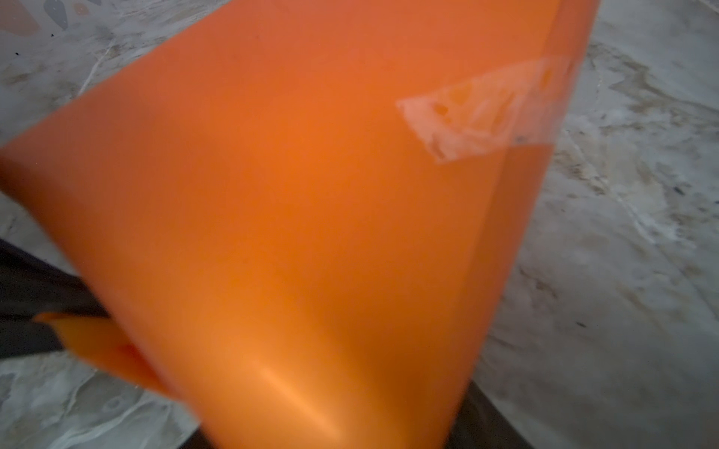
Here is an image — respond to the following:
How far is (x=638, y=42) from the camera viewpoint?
0.551 feet

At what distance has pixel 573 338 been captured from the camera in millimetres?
96

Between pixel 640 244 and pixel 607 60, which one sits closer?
pixel 640 244

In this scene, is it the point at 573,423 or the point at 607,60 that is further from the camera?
the point at 607,60

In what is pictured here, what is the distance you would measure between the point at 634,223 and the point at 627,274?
0.084ft

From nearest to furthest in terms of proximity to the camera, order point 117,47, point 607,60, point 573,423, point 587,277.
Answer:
point 573,423, point 587,277, point 607,60, point 117,47

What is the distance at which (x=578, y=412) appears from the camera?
86 mm

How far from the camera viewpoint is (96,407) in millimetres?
113

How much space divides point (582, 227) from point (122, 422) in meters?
0.220

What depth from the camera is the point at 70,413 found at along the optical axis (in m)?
0.114

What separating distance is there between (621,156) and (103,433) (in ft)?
0.893

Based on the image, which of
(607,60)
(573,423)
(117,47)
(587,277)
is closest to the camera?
(573,423)

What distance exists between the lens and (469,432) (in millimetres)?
64

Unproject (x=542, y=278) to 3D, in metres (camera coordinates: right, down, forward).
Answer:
(0.081, 0.023, 0.108)

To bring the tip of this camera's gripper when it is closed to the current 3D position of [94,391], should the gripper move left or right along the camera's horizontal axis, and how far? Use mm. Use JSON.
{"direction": "left", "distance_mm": 121}

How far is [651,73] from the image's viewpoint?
0.502 ft

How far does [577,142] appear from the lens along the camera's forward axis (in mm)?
138

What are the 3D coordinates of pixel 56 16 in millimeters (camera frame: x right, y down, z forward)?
(-501, -324, 422)

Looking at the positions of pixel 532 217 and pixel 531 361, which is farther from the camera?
pixel 532 217

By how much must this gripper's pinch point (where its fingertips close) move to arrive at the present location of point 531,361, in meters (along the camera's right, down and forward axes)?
(0.067, -0.002, 0.000)

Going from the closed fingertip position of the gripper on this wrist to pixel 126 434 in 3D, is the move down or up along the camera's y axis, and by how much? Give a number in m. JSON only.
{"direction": "down", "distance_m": 0.033}

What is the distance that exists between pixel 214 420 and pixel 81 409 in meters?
0.122

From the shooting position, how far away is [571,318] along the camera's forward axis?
0.326ft

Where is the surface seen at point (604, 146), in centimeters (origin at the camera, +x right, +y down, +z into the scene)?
(13.4, -3.8, 13.4)

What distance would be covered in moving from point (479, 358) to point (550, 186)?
8.9cm

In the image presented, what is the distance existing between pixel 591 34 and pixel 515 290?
19.7 cm

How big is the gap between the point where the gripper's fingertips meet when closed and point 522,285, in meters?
0.077
